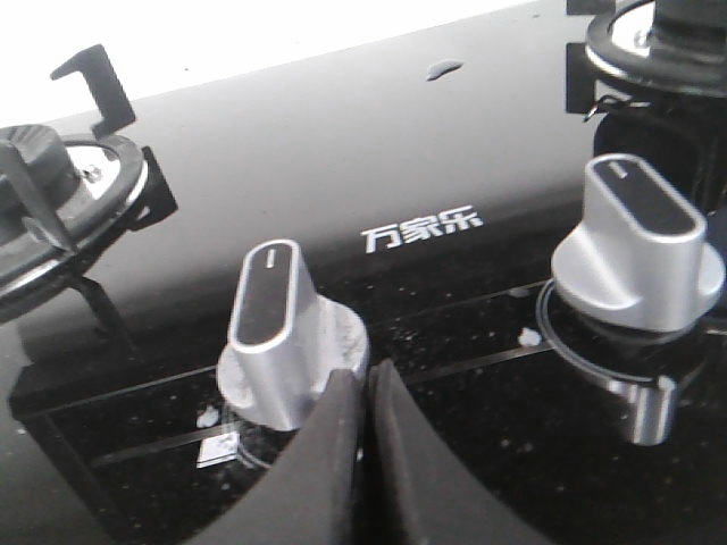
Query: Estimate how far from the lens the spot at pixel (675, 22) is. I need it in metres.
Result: Estimated at 0.306 m.
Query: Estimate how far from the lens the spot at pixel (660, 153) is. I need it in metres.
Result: Estimated at 0.242 m.
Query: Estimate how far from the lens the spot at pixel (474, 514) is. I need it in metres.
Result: Estimated at 0.060 m.
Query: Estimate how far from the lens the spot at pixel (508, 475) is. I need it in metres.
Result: Estimated at 0.139 m.
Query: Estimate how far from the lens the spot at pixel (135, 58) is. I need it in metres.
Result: Estimated at 0.519 m.
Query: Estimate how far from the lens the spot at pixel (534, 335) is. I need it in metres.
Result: Estimated at 0.173 m.
